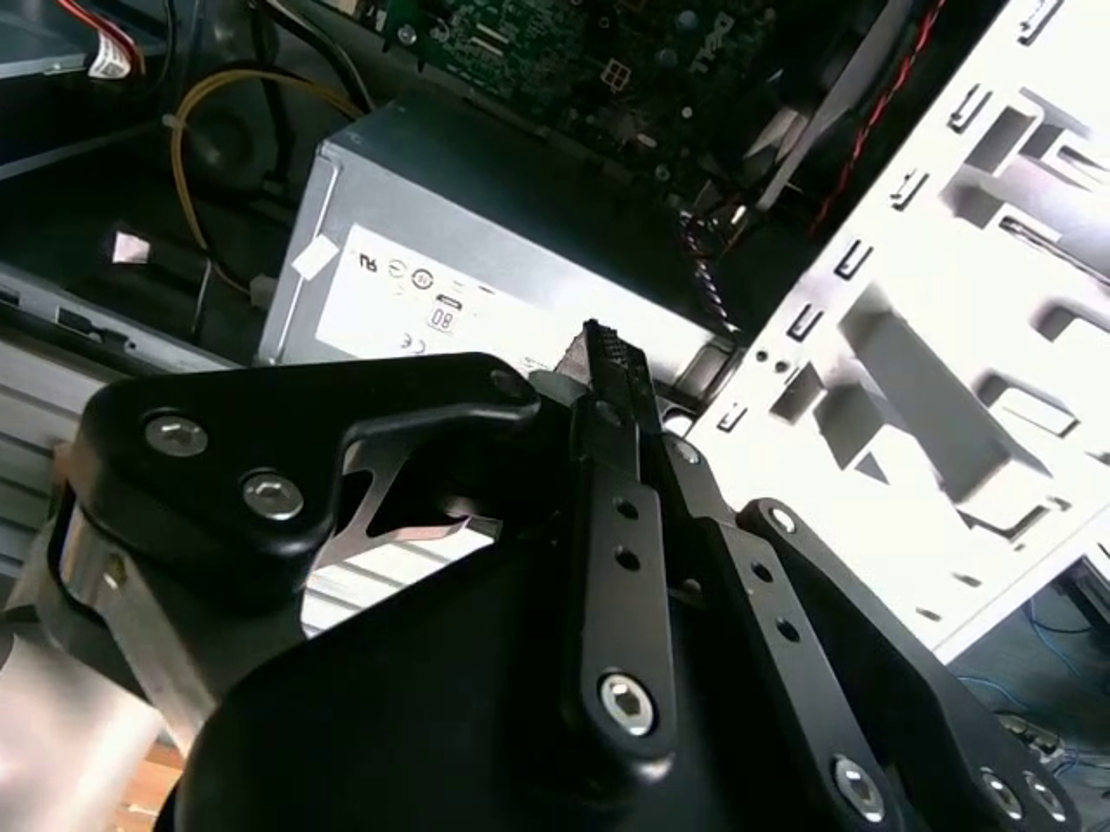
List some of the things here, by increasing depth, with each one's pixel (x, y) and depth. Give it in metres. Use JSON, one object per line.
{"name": "silver power supply", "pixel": [425, 224], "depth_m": 0.204}
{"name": "red cable", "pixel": [103, 26], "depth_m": 0.252}
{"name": "yellow cable", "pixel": [219, 80], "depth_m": 0.281}
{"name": "green circuit board", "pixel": [640, 85], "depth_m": 0.309}

